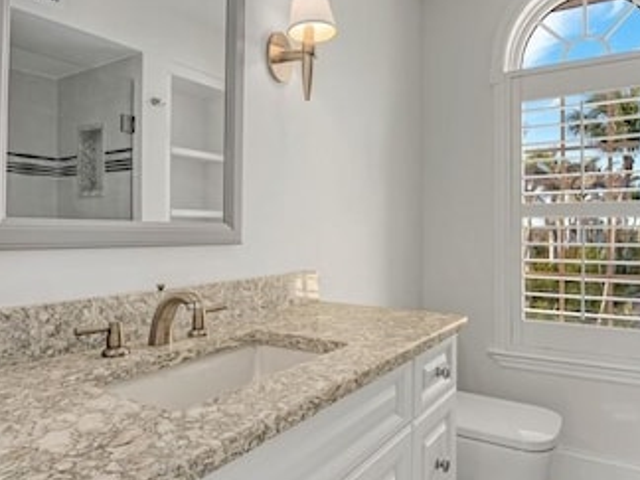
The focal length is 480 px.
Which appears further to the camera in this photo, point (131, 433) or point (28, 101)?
point (28, 101)

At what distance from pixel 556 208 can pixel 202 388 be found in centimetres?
177

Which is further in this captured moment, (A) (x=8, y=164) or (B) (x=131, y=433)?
(A) (x=8, y=164)

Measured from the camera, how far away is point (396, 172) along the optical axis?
2.34 metres

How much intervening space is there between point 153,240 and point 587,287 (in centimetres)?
186

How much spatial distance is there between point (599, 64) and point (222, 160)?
1764 mm

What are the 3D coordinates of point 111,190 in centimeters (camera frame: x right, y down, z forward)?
(-46, -12, 117)

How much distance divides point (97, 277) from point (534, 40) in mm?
2221

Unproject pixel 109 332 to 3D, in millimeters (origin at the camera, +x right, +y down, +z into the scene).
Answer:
(-422, 188, 1072)

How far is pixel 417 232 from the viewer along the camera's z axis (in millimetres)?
2539

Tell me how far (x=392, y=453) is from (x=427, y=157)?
179cm

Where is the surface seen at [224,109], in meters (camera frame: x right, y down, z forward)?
(-0.26, -0.38, 1.43)

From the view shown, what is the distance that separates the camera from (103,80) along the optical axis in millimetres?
1154

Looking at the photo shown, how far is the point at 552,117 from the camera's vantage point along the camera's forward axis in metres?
2.17

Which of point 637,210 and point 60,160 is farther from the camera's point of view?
point 637,210

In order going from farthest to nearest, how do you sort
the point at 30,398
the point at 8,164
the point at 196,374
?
1. the point at 196,374
2. the point at 8,164
3. the point at 30,398

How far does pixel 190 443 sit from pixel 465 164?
212 centimetres

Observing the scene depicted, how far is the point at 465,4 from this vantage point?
2.41m

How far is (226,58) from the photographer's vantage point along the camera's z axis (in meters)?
1.44

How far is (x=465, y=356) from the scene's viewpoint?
2.43 meters

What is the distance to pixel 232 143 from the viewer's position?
145cm

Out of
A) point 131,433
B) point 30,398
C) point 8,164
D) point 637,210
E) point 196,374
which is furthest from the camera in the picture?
point 637,210

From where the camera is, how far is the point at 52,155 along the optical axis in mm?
1065
